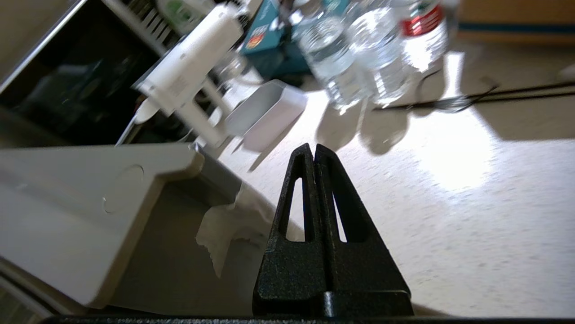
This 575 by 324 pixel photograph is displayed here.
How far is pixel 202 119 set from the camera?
636mm

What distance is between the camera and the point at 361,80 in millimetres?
501

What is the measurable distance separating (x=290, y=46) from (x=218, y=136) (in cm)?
25.9

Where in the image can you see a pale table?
(449,216)

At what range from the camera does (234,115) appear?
2.213ft

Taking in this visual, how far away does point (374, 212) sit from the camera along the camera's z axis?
40.9 cm

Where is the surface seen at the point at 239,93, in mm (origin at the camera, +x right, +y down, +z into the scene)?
(-133, -186, 772)

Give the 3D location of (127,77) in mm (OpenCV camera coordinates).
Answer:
(-524, -278, 929)

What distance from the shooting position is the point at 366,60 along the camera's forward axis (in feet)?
1.521

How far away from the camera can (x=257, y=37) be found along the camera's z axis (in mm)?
692

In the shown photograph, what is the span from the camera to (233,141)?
65.6 centimetres

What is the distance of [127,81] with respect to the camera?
0.929 meters

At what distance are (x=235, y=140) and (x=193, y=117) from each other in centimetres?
10.2

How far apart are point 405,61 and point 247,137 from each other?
325 mm
